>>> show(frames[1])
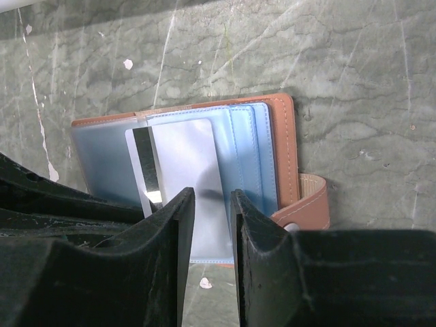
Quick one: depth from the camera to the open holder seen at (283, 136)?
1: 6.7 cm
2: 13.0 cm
2
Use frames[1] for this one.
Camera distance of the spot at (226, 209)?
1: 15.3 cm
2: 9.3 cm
1
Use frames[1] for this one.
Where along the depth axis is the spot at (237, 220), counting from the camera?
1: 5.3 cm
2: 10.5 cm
2
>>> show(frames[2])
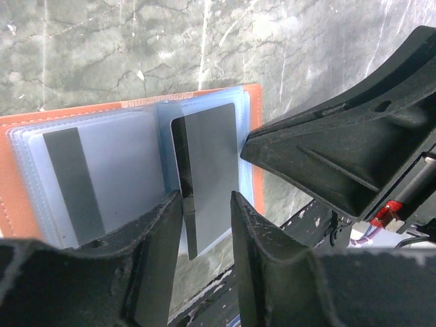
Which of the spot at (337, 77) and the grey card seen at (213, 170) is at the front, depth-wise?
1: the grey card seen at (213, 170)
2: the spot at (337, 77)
1
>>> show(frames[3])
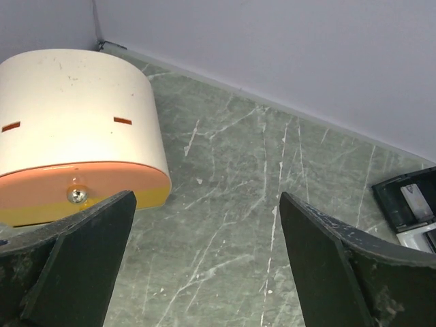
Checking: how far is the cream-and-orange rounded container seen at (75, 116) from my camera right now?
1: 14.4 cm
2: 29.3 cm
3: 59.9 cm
2
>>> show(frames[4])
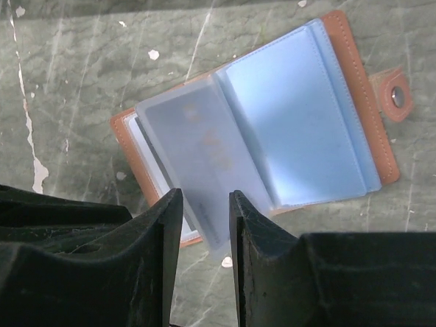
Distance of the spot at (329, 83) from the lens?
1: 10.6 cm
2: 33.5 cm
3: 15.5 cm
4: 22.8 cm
3
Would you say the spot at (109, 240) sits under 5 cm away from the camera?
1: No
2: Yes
1
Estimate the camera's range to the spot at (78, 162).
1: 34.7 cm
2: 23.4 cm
2
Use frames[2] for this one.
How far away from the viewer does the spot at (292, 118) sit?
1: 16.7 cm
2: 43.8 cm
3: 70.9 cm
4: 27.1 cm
1
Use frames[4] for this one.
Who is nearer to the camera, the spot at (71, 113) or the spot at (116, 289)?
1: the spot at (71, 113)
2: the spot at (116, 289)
2
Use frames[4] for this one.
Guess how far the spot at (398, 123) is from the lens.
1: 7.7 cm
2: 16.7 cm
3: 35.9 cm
2
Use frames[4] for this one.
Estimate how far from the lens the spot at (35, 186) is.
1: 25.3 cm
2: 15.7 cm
1
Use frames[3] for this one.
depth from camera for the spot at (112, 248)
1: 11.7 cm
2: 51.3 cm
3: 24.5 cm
1
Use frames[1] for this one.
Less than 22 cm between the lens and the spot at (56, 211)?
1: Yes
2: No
1
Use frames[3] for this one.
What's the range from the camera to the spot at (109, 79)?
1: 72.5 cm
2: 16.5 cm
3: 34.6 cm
3
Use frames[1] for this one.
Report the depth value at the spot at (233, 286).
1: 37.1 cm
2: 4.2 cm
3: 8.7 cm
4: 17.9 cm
4
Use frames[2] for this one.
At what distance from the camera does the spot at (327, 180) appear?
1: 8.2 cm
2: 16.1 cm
2
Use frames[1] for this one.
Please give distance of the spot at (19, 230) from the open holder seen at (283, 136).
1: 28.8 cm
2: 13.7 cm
2
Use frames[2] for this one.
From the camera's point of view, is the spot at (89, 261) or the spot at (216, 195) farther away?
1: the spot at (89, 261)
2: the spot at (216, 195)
2
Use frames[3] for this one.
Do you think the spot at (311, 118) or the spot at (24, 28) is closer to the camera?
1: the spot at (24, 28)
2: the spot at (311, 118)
1
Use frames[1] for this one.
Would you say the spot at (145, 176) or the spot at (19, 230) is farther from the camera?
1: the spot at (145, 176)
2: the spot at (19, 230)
1
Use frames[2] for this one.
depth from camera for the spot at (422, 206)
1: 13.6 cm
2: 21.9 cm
1
